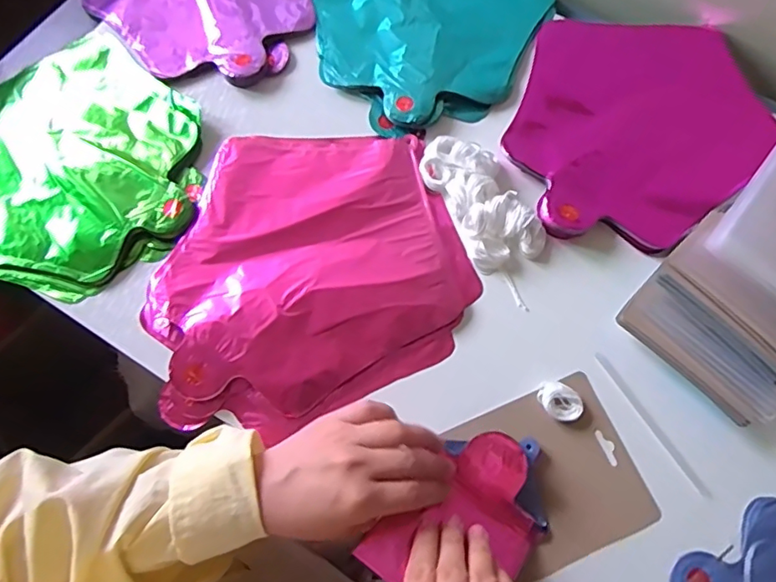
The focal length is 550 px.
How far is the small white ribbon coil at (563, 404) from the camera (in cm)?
40.5
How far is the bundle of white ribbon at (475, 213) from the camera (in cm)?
44.7
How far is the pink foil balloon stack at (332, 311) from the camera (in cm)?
44.0
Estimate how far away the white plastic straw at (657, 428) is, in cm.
40.6
